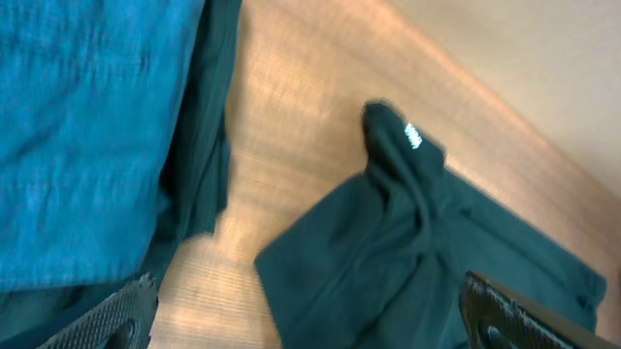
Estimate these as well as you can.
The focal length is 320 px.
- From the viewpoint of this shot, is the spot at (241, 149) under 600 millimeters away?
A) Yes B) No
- A
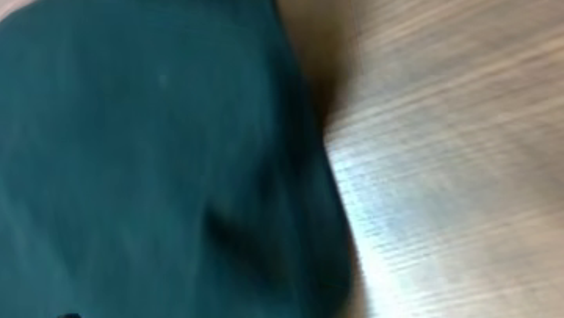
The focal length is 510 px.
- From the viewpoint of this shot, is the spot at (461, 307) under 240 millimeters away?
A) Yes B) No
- A
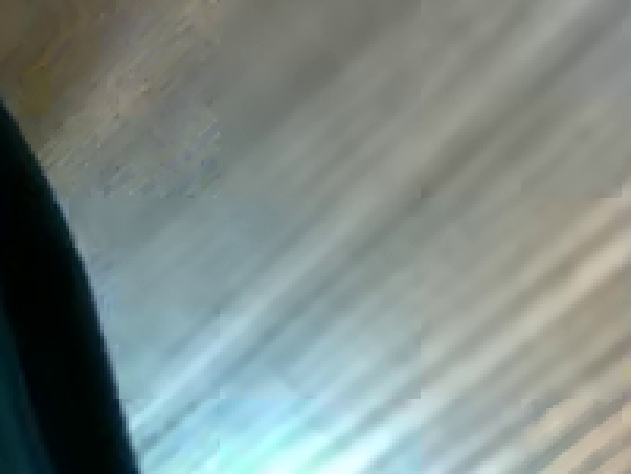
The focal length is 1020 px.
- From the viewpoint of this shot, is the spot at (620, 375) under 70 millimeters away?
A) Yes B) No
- B
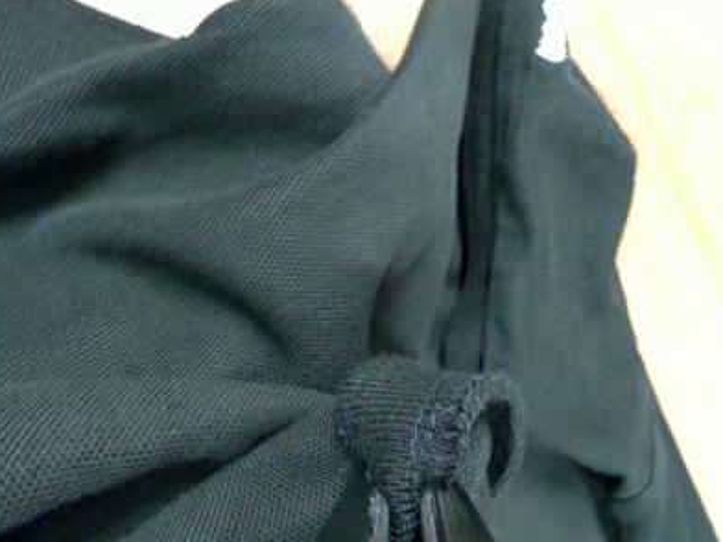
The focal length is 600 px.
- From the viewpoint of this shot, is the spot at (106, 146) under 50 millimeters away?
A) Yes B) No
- B
